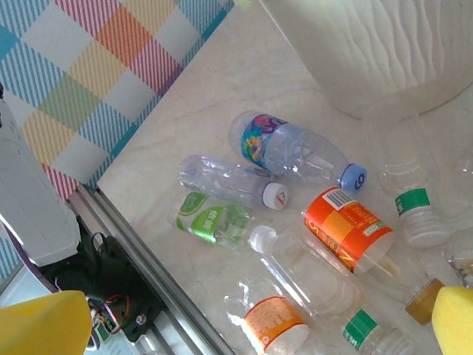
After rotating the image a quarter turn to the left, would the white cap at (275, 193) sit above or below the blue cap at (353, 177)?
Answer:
below
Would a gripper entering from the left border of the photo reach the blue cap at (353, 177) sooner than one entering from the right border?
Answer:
no
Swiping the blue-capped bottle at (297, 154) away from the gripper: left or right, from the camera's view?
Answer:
right
